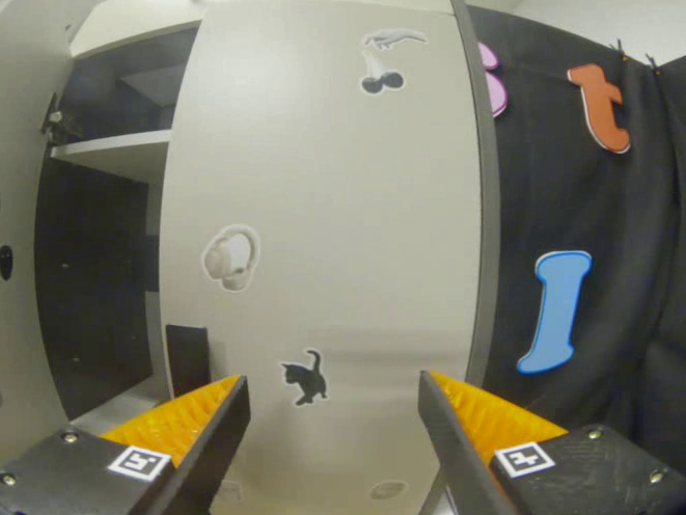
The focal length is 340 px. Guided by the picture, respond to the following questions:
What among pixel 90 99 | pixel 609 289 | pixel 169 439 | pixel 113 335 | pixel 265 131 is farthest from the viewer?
pixel 609 289

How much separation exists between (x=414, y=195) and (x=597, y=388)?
866 millimetres

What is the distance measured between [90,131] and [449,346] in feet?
1.846

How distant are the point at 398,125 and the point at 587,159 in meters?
0.585

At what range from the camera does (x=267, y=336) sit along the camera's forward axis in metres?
0.251

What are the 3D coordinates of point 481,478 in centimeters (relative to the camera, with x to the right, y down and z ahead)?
(3.8, 6.9, 6.7)

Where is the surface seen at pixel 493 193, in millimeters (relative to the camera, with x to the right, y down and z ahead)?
(129, -60, 259)

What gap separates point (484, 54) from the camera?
1.772ft

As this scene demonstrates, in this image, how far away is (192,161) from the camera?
24.1 cm

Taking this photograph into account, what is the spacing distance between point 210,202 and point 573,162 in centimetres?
69.1

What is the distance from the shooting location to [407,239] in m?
0.254

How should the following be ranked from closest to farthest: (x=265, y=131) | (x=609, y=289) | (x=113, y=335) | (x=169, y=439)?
(x=169, y=439) < (x=265, y=131) < (x=113, y=335) < (x=609, y=289)

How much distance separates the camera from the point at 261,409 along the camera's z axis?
255mm

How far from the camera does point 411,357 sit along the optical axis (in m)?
0.262

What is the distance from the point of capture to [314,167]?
246 millimetres

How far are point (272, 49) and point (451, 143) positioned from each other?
0.186 meters

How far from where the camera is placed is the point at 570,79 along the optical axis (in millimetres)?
532

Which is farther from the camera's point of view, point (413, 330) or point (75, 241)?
point (75, 241)

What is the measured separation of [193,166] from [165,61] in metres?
0.276

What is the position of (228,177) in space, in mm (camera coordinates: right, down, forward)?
(-89, -71, 243)

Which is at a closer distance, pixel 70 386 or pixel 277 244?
pixel 277 244

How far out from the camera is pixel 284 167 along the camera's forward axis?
0.245 metres

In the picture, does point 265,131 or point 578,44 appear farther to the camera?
point 578,44
